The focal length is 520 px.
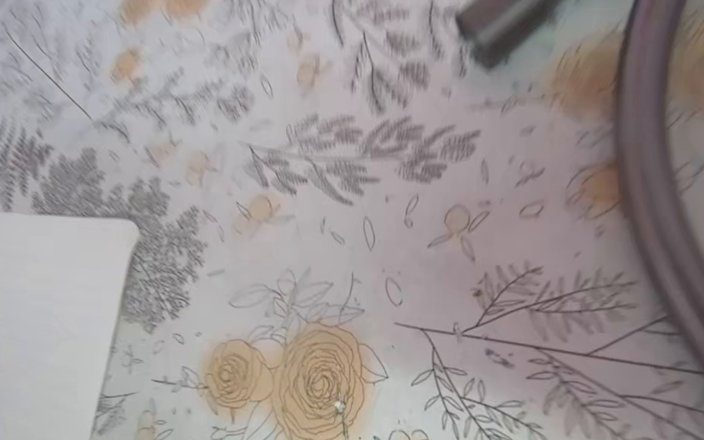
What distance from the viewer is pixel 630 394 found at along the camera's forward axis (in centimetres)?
14.1

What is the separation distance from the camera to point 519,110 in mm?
184

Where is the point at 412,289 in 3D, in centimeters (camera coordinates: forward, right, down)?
(18.1, 2.2, 2.4)

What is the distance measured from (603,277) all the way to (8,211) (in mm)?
317

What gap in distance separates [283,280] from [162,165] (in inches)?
3.82

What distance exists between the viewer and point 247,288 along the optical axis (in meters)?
0.214

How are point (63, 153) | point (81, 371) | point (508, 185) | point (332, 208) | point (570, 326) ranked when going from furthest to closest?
point (63, 153), point (81, 371), point (332, 208), point (508, 185), point (570, 326)

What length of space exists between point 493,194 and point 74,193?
22.5cm

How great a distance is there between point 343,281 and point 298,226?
0.032 m

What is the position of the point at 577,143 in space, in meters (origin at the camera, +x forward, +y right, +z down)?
(0.171, 0.074, -0.023)

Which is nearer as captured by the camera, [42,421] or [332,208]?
[332,208]

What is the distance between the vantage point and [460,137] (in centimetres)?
19.1

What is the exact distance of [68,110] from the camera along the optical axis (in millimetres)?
310

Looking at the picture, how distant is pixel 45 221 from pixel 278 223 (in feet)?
0.510

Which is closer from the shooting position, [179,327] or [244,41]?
[179,327]

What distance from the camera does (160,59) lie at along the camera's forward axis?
0.286 m

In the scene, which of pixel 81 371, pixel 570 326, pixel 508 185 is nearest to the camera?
pixel 570 326

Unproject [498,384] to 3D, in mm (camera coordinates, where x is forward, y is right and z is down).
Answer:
(157, 47, 49)

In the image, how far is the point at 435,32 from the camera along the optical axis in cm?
21.1

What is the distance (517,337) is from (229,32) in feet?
0.644

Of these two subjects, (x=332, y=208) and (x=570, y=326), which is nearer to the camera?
(x=570, y=326)

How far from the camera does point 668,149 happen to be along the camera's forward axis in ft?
0.470

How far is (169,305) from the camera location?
0.755ft
